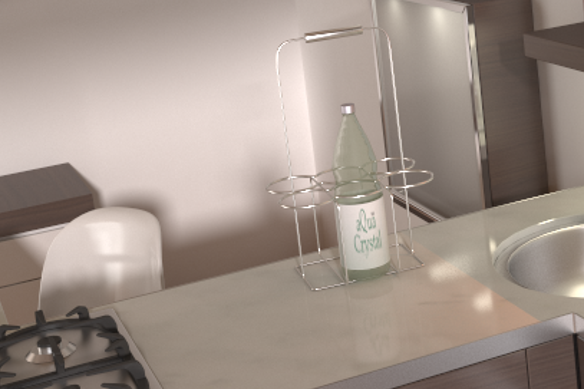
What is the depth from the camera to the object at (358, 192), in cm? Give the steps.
Edge pixels: (349, 103), (368, 278)
Actual span across the view ≈ 32.0 cm
Span in pixels = √((368 - 349)² + (278 - 103)²) = 176 px
Focal length ≈ 1270 px
Depth = focal length · actual span / span in pixels = 1270 · 32.0 / 176 = 230.9 cm
